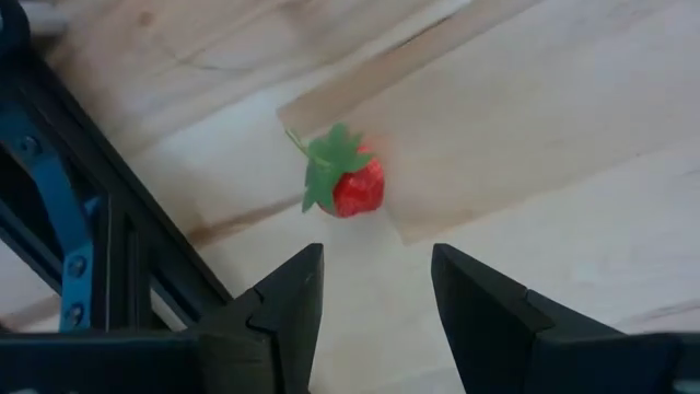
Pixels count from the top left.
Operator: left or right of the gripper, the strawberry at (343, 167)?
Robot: Confirmed: left.
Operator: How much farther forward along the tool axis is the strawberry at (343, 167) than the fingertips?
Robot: 5.3 centimetres ahead.
